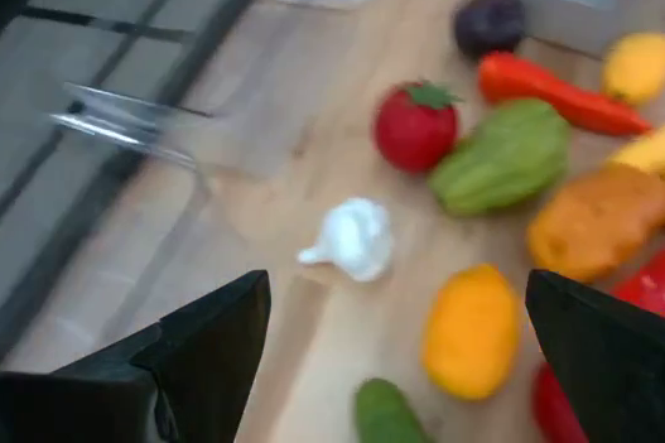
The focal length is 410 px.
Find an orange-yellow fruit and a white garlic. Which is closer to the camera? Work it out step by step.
Orange-yellow fruit: pixel (471, 332), depth ≈ 22.9 cm
White garlic: pixel (355, 236), depth ≈ 26.8 cm
Depths: 22.9 < 26.8
Answer: orange-yellow fruit
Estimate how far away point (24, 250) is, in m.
0.334
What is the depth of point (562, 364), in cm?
9.1
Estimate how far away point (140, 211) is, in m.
0.361
